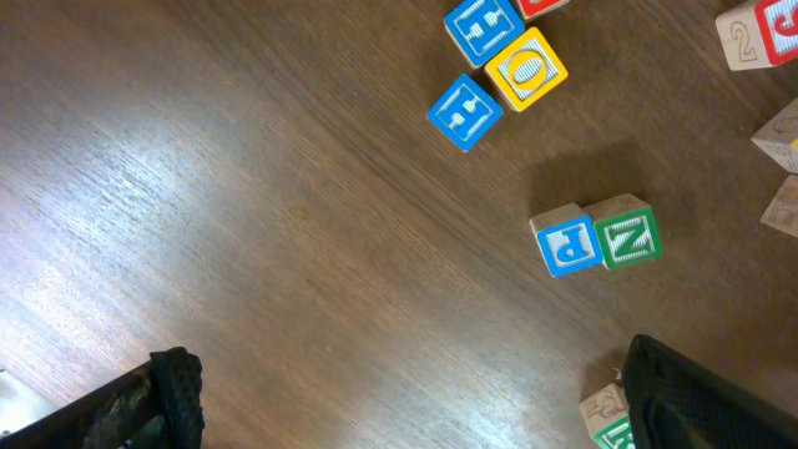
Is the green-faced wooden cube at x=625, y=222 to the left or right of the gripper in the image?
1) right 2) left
1) right

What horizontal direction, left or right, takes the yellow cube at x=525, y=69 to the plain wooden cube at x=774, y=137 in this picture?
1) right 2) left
1) right

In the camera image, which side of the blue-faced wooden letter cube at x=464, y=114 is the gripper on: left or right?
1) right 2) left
2) left

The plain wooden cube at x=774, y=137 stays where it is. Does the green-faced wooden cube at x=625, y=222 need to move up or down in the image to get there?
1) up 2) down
1) up

